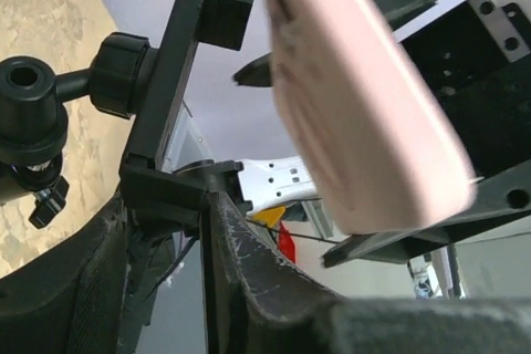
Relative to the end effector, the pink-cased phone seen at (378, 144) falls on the right.
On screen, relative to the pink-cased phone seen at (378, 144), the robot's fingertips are lower.
